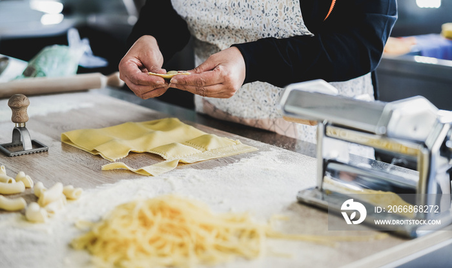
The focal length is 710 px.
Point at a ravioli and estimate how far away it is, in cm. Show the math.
Position in the image: (168, 73)
Edges: (149, 74), (189, 73)
Size in pixels = √((189 − 149)² + (74 − 73)²) = 40 px
Actual size ≈ 7.3 cm
Distance = focal length × actual size ÷ size in pixels = 710 × 7.3 ÷ 40 = 129.6 cm
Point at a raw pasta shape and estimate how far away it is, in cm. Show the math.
Position in the image: (154, 141)
Edges: (61, 139), (255, 149)
Size in pixels = √((255 − 61)² + (149 − 139)²) = 194 px
Actual size ≈ 36.4 cm
Distance = focal length × actual size ÷ size in pixels = 710 × 36.4 ÷ 194 = 133.2 cm
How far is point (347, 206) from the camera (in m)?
1.025
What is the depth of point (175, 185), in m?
1.135
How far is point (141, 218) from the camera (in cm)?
97.1
